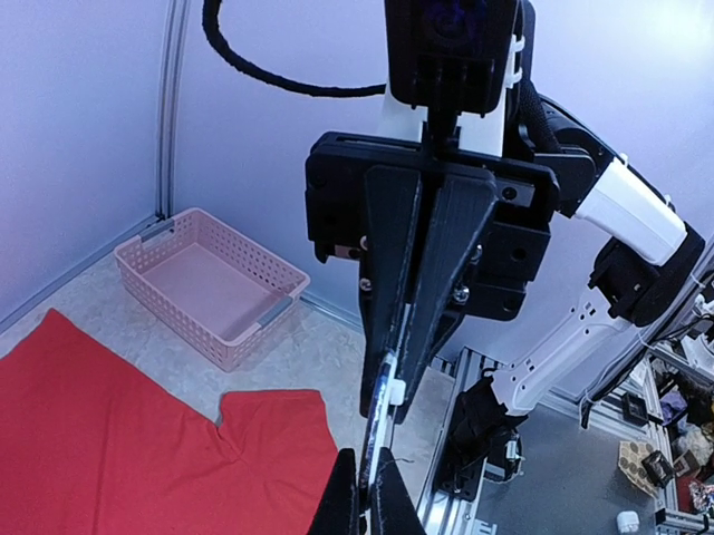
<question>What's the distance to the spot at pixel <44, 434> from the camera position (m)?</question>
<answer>0.387 metres</answer>
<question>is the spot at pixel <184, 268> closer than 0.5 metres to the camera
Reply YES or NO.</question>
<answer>NO</answer>
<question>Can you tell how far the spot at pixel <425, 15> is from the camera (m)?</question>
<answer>0.087 metres</answer>
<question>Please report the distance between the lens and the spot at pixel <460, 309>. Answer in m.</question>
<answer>0.148 metres</answer>
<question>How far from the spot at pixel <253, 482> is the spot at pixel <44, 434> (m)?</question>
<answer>0.307 metres</answer>
